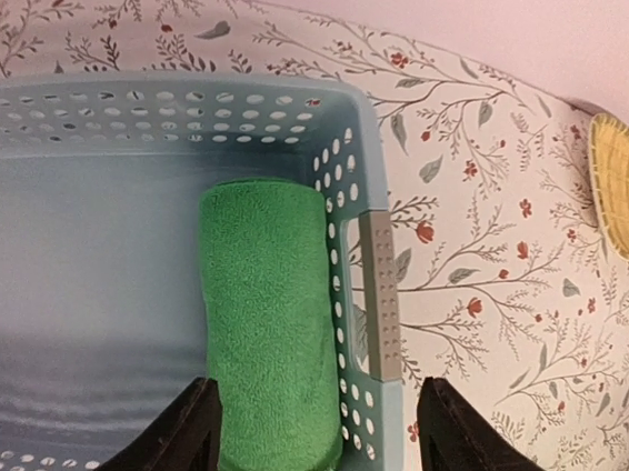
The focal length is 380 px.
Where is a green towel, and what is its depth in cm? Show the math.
Location: (261, 228)
Opposite edges: (207, 334), (333, 324)
Apparent span = sqrt((333 - 207)^2 + (334 - 324)^2) = 126 px
Actual span ≈ 6.1 cm
Depth = focal length * actual span / apparent span = 380 * 6.1 / 126 = 18.4 cm
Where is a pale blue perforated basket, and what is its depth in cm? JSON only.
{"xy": [91, 169], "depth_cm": 21.0}
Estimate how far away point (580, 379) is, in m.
0.29
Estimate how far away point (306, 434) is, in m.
0.16
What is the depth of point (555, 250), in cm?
31.1
